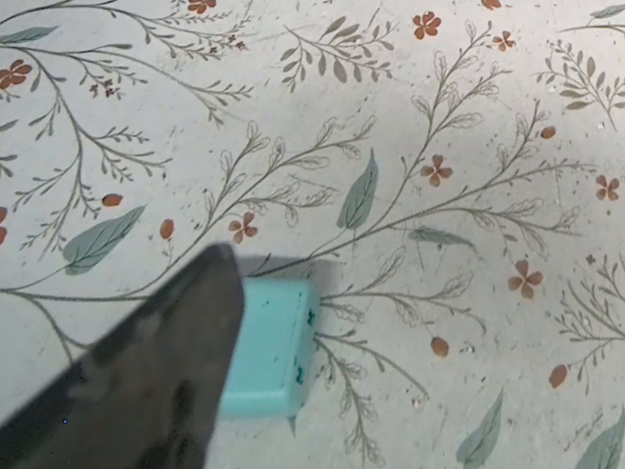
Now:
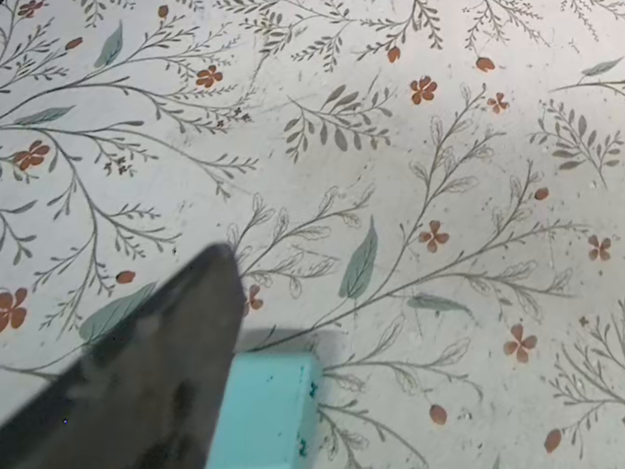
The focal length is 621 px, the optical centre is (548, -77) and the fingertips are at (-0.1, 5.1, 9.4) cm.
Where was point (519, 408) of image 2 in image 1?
[524, 343]
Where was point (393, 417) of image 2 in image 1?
[393, 348]
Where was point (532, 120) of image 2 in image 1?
[539, 59]
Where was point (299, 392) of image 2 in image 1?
[296, 318]
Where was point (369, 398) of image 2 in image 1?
[368, 329]
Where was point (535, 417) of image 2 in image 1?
[540, 352]
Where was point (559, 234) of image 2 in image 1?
[566, 172]
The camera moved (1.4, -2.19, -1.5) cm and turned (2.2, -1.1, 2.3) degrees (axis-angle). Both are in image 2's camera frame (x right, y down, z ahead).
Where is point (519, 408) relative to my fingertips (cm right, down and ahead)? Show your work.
Match in image 1: (524, 343)
Lens distortion: small
With the camera's turn undone = (524, 343) rotated by (-2.2, 1.1, -2.3) degrees = (553, 379)
Disparity in x = 553 - 519 = 34 px
Pixels from centre = 553 - 548 = 5 px
Depth = (focal length * move right - pixels from centre * move ahead) / disparity = (621 * 1.4 - 5 * (-1.5)) / 34 = (869.4 - (-7.5)) / 34 = 876.9 / 34 = 25.8 cm
Right of the camera ≈ -1.2 cm
Down from the camera ≈ 18.9 cm
Offset = (right, down, depth) - fingertips = (-1.2, 18.9, 25.8) - (-0.1, 5.1, 9.4) = (-1.1, 13.8, 16.4) cm
Between the fingers? no
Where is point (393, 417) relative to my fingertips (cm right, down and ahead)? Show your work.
Match in image 1: (393, 348)
Lens distortion: small, but non-square pixels can throw off triangulation
Depth by eye ≈ 26.4 cm
Right of the camera ≈ -6.6 cm
Down from the camera ≈ 19.6 cm
Offset = (right, down, depth) - fingertips = (-6.6, 19.6, 26.4) - (-0.1, 5.1, 9.4) = (-6.5, 14.5, 17.0) cm
Between the fingers? no
